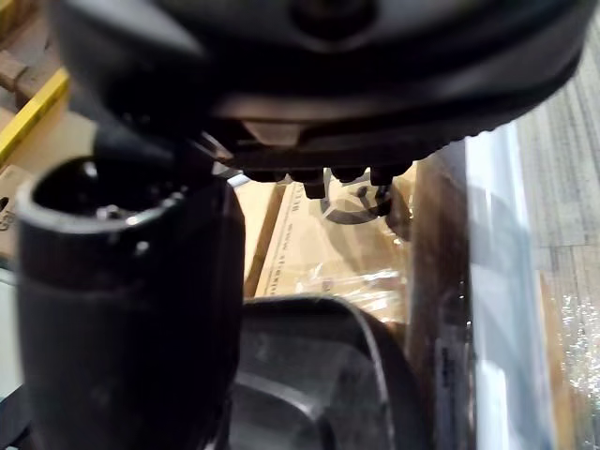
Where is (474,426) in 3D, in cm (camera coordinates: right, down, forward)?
(6.9, 7.9, 11.4)

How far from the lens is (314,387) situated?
133 mm

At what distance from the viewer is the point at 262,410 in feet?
0.45

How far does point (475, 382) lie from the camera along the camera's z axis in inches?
4.70

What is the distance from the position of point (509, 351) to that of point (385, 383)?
0.06 m

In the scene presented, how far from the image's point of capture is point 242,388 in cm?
13.7

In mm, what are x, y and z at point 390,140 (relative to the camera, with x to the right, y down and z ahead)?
(16, -18, 55)

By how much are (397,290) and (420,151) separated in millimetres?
105

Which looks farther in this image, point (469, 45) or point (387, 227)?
point (387, 227)

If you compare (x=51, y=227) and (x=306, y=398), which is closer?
(x=51, y=227)

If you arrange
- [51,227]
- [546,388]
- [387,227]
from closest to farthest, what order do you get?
[51,227], [546,388], [387,227]

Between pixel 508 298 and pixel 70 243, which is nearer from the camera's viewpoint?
pixel 70 243

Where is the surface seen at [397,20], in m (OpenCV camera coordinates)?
(0.013, -0.030, 0.040)

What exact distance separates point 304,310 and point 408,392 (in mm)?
57

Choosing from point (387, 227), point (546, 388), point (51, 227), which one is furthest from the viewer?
point (387, 227)

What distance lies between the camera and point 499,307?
0.413 ft

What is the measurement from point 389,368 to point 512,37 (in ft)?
0.35

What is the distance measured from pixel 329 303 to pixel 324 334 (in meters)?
0.02

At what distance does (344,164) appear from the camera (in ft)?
0.23

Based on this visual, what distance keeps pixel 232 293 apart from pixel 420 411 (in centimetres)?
10.5

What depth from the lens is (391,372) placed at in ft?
0.36

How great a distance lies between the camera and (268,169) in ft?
0.22

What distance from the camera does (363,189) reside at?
0.623 feet
